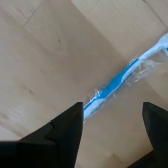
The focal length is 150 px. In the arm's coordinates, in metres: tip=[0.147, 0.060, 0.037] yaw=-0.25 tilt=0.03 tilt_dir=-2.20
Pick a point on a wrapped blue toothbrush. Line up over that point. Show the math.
Wrapped blue toothbrush: at (131, 70)
Going straight down, the gripper lands at: (111, 85)
Gap right in the picture ≈ 0.019 m
Gap up in the picture ≈ 0.014 m
Picture right, in the arm's axes = (cos(yaw), sin(yaw)) = (cos(-0.25), sin(-0.25)) = (0.969, -0.247)
Picture up, in the arm's axes = (-sin(yaw), cos(yaw)) = (0.247, 0.969)
Move = gap right · picture right + gap up · picture up = 0.019 · (0.969, -0.247) + 0.014 · (0.247, 0.969) = (0.022, 0.009) m
Goal = tip + move = (0.147, 0.060) + (0.022, 0.009) = (0.169, 0.069) m
Length of the move = √(0.022² + 0.009²) = 0.024 m
Lined up already (within 0.02 m)? 0.024 ≥ 0.02, so no
